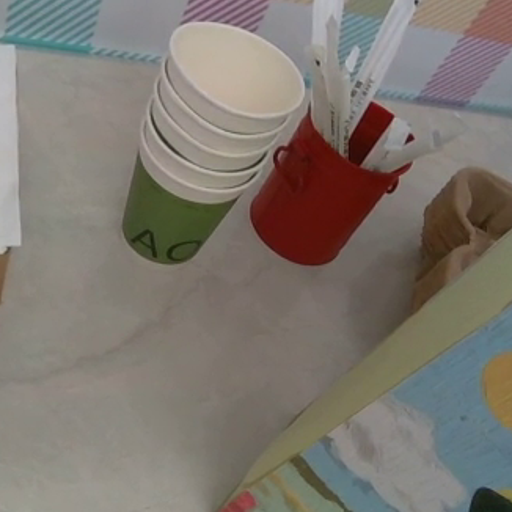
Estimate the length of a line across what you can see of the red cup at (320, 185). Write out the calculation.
Real size ≈ 14.8 cm
Edges: (268, 246), (387, 110)
Size in pixels = √((387 − 268)² + (246 − 110)²) = 181 px
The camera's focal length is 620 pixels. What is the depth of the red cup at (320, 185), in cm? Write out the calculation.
Depth = focal length × real size ÷ size in pixels = 620 × 14.8 ÷ 181 = 50.7 cm
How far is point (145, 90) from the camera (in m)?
0.61
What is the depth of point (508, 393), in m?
0.19
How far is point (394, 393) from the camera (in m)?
0.23
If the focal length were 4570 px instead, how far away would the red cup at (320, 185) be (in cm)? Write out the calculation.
Depth = focal length × real size ÷ size in pixels = 4570 × 14.8 ÷ 181 = 373.7 cm
